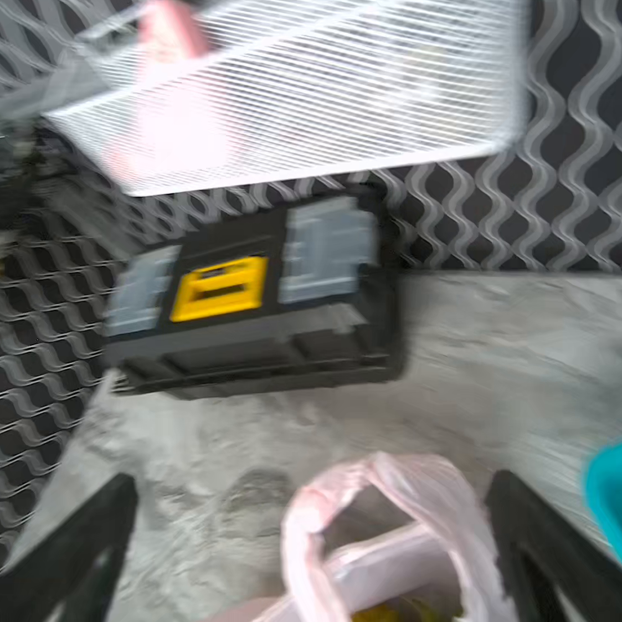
How far are the fingers' ends from the black toolbox at pixel (256, 307) in inches? Just the number.

13.2

